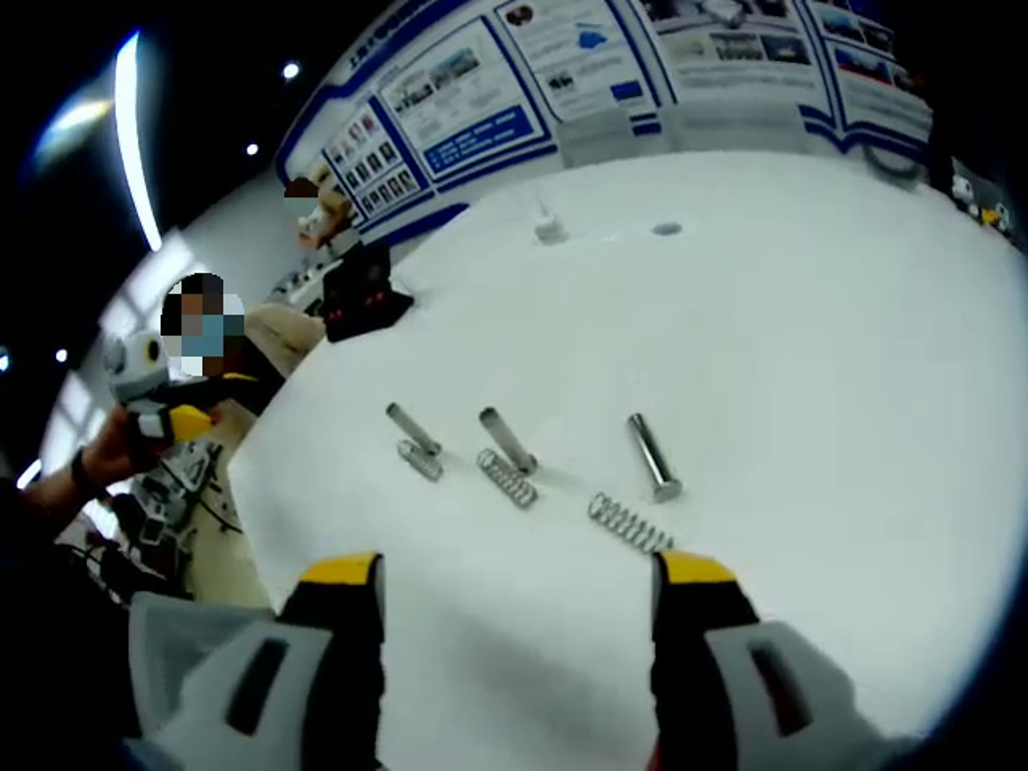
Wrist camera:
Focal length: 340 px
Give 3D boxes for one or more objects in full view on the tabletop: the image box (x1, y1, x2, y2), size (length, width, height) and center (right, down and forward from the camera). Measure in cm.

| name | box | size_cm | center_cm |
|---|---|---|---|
| metal pin | [628, 413, 683, 503] | [5.9, 1.5, 1.5] | [8.1, 4.0, 18.2] |
| metal pin | [479, 406, 538, 475] | [1.4, 1.3, 5.7] | [-0.2, 3.6, 20.7] |

